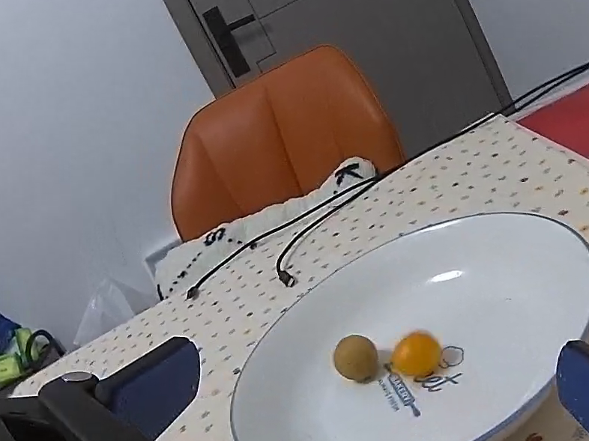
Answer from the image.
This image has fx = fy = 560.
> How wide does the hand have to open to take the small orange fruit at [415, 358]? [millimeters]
It's about 24 millimetres across.
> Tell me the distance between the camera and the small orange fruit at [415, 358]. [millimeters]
285 millimetres, roughly.
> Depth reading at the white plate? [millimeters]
Approximately 314 millimetres.
